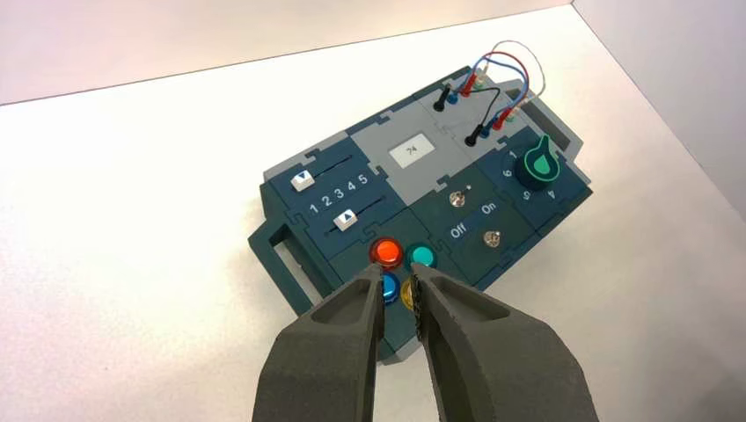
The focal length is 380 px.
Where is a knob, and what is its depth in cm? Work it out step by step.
Pixel: (537, 164)
Edge pixels: (521, 183), (553, 154)
Apparent size = sqrt((553 - 521)^2 + (183 - 154)^2) = 43 px
True size: about 4.9 cm
Depth = focal length * true size / apparent size = 380 * 4.9 / 43 = 43.3 cm
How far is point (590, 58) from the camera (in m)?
0.678
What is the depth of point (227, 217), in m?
0.436
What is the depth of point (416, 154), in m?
0.417
